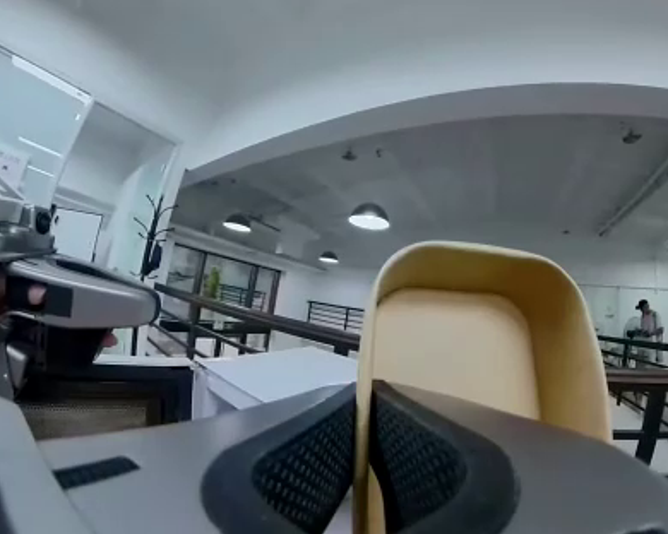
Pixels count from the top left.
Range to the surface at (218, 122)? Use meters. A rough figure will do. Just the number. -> 2.3
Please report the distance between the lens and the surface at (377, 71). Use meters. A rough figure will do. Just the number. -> 1.3
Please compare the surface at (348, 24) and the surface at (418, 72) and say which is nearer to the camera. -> surface at (418, 72)
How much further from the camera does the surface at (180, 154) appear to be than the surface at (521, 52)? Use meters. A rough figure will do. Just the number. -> 1.4
